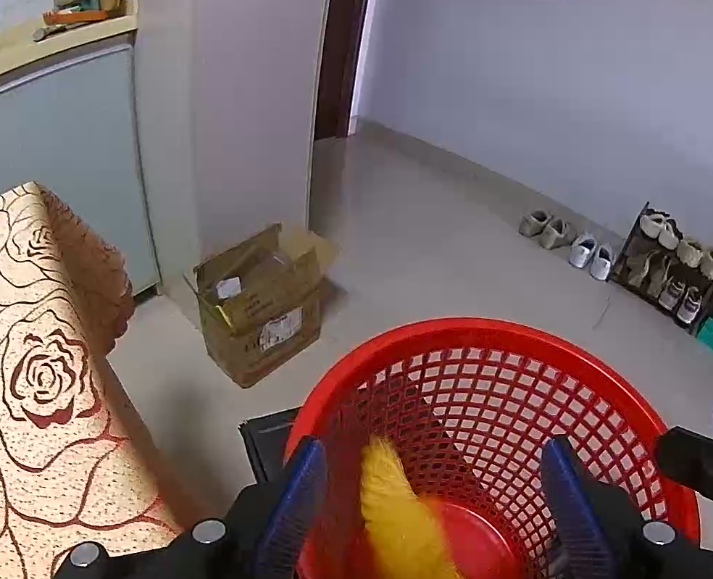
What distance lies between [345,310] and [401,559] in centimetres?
100.3

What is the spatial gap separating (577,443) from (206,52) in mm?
795

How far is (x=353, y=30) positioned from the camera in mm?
1939

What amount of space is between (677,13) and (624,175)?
2.329 ft

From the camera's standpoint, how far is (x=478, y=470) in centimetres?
31.3

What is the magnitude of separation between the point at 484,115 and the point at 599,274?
0.857m

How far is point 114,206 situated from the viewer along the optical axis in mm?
972

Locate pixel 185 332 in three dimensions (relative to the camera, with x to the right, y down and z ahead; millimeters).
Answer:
(-457, 105, 1126)

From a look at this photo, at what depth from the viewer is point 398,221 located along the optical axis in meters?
1.635

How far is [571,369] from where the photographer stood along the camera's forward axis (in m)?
0.237

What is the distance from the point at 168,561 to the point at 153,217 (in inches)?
43.90

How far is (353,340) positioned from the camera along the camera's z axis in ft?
3.788

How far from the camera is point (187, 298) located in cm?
111.1

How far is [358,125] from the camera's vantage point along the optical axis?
2.316 metres

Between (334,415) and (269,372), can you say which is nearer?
(334,415)

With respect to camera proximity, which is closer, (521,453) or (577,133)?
(521,453)

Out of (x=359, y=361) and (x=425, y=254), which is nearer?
(x=359, y=361)

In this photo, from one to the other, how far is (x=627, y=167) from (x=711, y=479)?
1739 millimetres

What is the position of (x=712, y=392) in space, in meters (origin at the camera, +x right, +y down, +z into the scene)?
(1.136, 0.310, 1.074)

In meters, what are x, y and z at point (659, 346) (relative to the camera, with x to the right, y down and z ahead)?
(0.990, 0.171, 1.221)

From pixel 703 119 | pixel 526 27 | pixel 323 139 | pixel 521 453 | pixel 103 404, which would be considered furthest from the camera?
pixel 323 139

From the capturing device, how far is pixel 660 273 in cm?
132.4

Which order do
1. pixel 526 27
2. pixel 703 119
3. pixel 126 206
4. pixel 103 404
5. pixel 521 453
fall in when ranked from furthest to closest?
pixel 526 27 → pixel 703 119 → pixel 126 206 → pixel 521 453 → pixel 103 404
